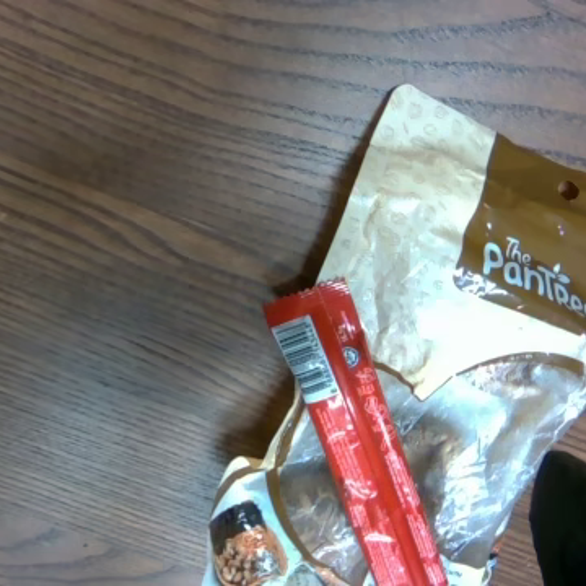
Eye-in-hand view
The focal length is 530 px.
To get the beige snack pouch centred in the shot as soon as possible, should the camera turn right or left? Answer in JSON. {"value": "right"}
After mirroring the image left-to-right, on which side of the gripper, right or left, would the beige snack pouch sit? Answer in JSON. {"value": "left"}
